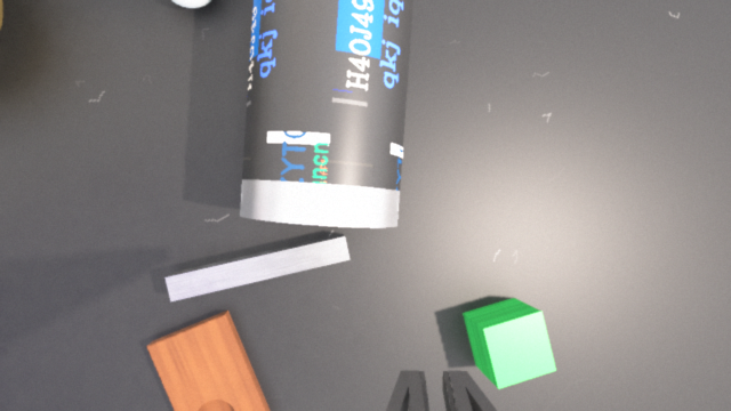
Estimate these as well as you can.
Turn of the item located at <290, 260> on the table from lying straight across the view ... 12°
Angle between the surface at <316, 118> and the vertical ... 83°
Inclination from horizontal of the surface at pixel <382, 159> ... 40°
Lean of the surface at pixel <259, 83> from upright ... 36°
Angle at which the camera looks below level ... 83°
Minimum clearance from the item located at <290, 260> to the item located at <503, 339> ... 0.07 m
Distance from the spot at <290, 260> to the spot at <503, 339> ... 0.11 m
